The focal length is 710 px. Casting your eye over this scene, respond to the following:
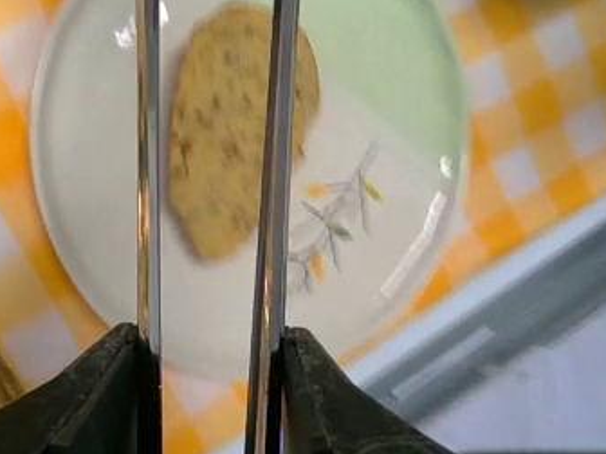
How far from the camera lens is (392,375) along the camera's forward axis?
0.387 m

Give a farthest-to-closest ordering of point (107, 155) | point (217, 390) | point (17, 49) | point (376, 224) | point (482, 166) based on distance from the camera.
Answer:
point (482, 166) → point (376, 224) → point (217, 390) → point (107, 155) → point (17, 49)

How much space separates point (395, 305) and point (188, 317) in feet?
0.363

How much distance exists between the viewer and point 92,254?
283 millimetres

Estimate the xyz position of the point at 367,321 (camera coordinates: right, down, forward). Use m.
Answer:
(0.031, 0.047, 0.355)

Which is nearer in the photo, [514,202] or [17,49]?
[17,49]

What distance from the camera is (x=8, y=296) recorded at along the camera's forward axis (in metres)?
0.272

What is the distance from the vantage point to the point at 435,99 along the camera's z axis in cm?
36.0

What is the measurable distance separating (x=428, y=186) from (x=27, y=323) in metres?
0.203

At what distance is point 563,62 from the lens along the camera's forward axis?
0.396 m

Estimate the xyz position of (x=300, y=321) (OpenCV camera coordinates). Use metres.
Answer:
(-0.002, 0.045, 0.336)

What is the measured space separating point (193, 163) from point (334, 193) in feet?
0.271

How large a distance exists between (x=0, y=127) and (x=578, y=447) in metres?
0.396

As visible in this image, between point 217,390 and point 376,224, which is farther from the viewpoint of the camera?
point 376,224

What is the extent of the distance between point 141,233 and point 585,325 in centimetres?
29.3

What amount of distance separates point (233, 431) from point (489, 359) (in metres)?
0.169

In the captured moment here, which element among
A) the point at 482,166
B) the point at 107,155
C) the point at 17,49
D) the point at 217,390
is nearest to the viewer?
the point at 17,49

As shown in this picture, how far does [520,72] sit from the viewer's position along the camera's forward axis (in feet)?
1.267

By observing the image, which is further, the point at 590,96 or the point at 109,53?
the point at 590,96

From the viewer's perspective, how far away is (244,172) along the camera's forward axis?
29.0 centimetres

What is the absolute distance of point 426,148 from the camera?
1.182ft

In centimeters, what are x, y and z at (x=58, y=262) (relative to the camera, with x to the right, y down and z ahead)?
(-9.9, 1.4, 27.9)

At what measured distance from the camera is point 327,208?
33.5cm
